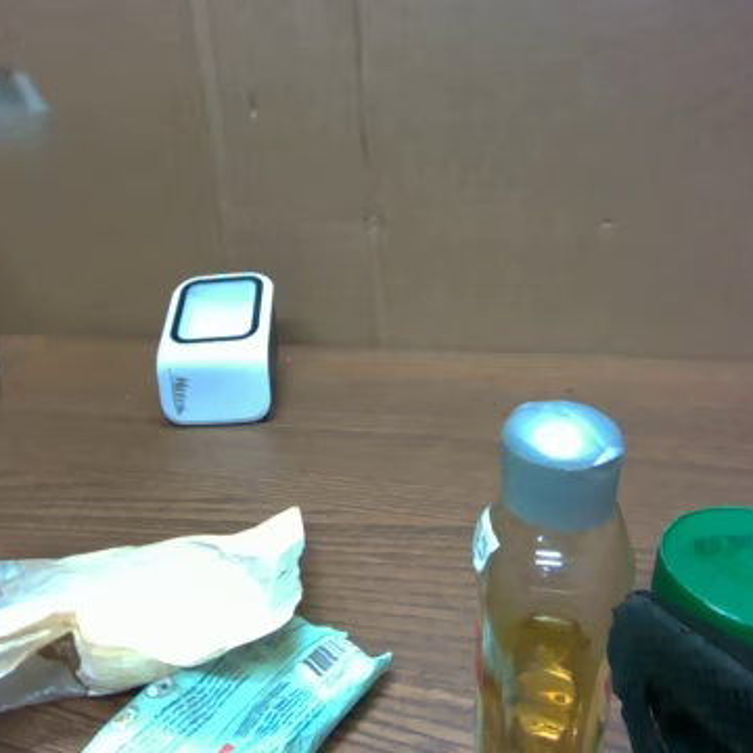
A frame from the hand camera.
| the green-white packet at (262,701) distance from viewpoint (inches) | 10.9 |
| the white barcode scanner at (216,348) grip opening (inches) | 3.6 |
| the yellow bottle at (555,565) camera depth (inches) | 7.1 |
